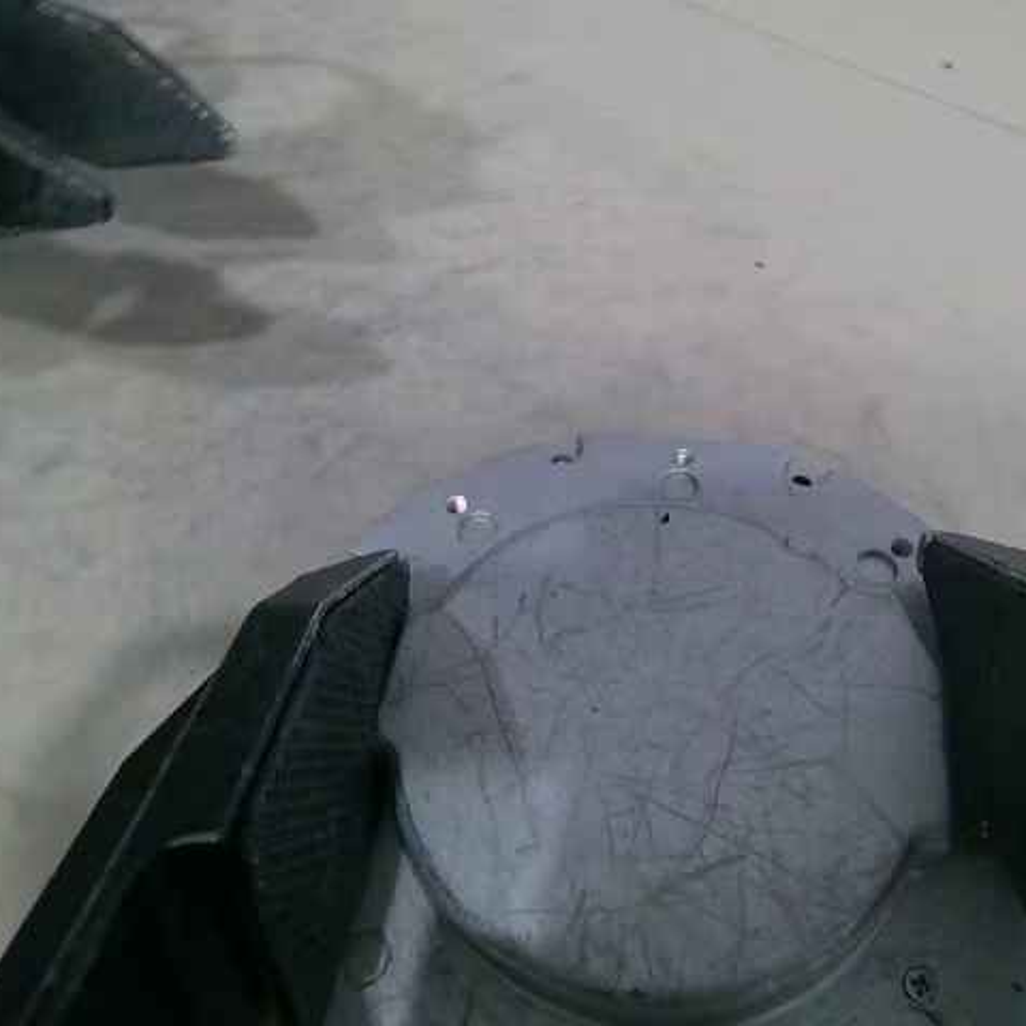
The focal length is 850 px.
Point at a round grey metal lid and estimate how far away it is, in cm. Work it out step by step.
Pixel: (665, 714)
Edges: (398, 750), (939, 698)
Span in pixels = sqrt((939 - 398)^2 + (750 - 698)^2) = 543 px
Physical span: about 5.9 cm
Distance from the camera = focal length * physical span / span in pixels = 850 * 5.9 / 543 = 9.2 cm
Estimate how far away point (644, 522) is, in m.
0.113
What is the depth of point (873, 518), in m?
0.114
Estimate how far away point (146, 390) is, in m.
0.177
